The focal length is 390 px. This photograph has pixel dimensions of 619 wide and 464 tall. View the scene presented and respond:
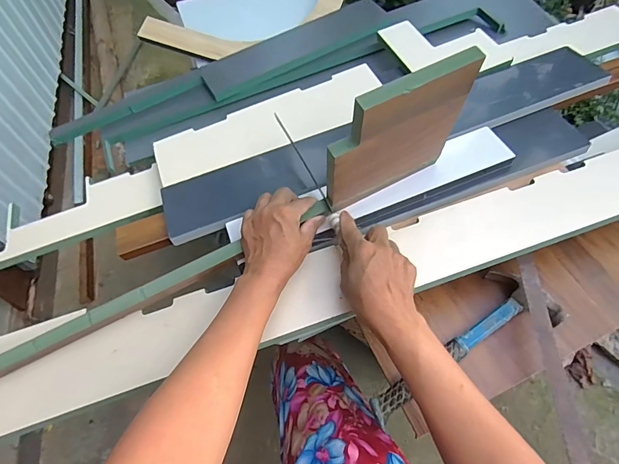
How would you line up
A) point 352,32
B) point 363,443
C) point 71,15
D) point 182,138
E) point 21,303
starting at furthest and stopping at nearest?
point 71,15, point 21,303, point 352,32, point 182,138, point 363,443

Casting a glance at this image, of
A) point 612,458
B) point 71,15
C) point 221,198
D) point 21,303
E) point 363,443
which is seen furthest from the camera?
point 71,15

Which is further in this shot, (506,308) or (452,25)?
(452,25)

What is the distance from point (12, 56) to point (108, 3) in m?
0.704

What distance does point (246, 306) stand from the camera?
0.392 metres

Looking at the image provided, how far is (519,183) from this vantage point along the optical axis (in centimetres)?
52.1

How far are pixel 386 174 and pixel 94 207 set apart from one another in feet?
1.542

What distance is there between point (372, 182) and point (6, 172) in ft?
3.785

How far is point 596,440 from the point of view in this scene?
889 mm

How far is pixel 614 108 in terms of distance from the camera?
1144 millimetres

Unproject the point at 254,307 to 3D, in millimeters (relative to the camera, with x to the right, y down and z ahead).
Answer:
(-55, 76, 392)

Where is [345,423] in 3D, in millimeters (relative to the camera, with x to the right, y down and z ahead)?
(47, 246, 493)

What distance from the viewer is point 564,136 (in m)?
0.552

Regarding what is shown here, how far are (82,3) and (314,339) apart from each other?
1.898 m

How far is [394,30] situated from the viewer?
0.680m

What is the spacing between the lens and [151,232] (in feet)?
1.802

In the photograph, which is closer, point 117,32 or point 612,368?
point 612,368

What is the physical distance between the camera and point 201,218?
0.538 meters

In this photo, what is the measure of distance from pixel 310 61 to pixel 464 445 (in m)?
0.662

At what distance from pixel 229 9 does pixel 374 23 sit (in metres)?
0.390

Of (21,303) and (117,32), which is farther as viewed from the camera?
(117,32)

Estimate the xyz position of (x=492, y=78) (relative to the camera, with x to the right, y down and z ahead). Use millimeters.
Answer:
(295, -247, 610)

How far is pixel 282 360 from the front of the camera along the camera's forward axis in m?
0.607
